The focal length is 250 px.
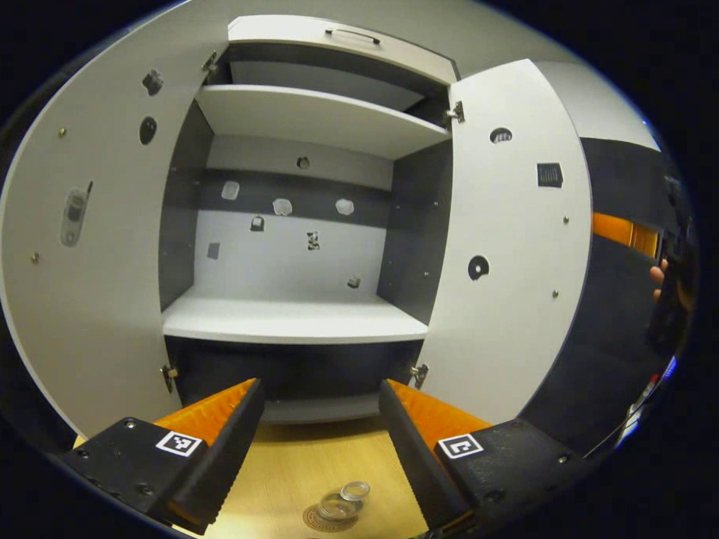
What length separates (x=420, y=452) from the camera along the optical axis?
6.7 centimetres

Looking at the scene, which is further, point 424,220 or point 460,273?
point 424,220

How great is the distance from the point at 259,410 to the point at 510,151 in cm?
42.7

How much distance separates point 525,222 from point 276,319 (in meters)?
0.39

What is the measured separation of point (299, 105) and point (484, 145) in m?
0.32

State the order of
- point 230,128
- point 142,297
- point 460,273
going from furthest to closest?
point 230,128 > point 460,273 > point 142,297

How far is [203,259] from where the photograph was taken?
1.647 ft

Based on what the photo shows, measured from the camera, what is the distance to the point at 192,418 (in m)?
0.07

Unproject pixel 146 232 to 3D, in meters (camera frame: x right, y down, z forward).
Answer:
(-0.238, -0.051, 0.203)

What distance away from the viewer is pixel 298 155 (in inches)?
20.57

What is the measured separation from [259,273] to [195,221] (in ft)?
0.69

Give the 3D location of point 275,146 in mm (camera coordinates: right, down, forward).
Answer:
(-187, -333, 498)

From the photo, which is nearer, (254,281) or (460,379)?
(460,379)

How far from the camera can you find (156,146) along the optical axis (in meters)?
0.17

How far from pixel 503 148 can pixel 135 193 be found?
46.6cm

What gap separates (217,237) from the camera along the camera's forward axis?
50.4 centimetres

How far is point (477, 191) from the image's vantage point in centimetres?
33.8

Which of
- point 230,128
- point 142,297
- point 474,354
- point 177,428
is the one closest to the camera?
point 177,428

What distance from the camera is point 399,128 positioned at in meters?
0.42

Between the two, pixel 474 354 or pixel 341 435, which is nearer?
pixel 474 354

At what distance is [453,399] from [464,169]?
416 mm

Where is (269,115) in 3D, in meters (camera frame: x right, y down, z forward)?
(-0.161, -0.344, 0.373)

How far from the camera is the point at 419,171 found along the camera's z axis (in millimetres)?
514
